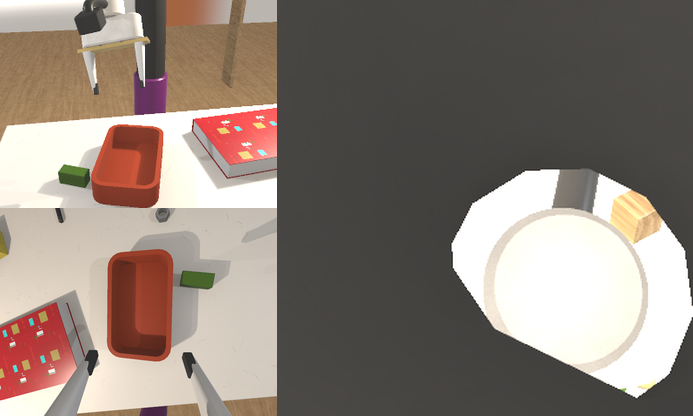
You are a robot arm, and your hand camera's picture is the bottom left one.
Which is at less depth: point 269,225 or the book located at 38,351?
point 269,225
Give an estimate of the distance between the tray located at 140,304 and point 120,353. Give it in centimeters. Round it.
9
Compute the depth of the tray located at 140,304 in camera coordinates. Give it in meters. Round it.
0.23
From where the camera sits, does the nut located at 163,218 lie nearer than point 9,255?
Yes
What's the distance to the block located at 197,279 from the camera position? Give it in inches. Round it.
7
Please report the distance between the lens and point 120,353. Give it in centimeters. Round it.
20
